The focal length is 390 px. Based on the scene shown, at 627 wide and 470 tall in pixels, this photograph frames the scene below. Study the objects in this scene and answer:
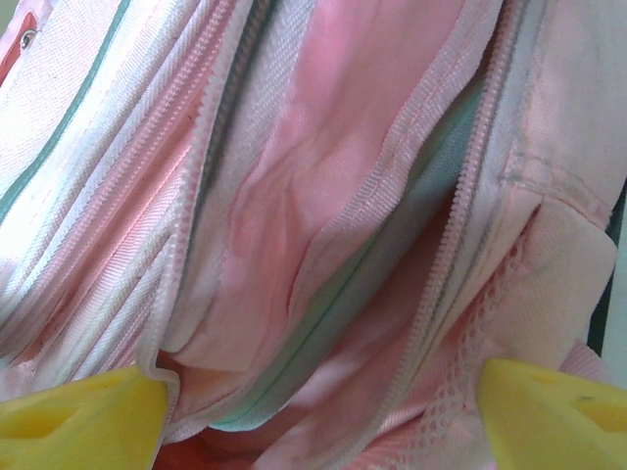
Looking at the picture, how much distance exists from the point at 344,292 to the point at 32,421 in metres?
0.069

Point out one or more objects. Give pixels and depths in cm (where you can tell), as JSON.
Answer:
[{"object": "backpack", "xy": [323, 117], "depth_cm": 9.3}, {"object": "pale green strip", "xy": [392, 250]}]

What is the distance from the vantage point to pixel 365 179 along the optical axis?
3.57 inches

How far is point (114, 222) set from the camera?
11.3 centimetres

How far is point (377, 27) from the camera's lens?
0.089 metres

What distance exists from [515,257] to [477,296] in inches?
0.51

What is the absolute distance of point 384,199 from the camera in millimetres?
91

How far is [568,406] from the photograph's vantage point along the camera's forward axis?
6.7cm

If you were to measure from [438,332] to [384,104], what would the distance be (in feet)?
0.185

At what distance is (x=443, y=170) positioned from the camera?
97 mm

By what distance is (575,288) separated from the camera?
0.310ft

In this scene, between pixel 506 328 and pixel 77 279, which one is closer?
pixel 506 328

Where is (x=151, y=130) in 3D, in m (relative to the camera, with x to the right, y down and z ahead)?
(-0.043, -0.029, 0.103)

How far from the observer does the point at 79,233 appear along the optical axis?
11.3 cm

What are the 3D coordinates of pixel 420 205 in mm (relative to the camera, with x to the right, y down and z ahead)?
(27, -9, 98)

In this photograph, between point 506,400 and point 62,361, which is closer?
point 506,400

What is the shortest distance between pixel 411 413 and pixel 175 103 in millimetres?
101
